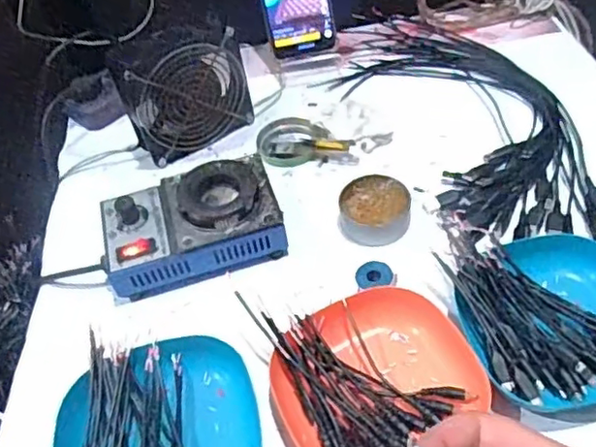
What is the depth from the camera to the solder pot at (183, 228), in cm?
54.7
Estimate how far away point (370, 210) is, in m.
0.55
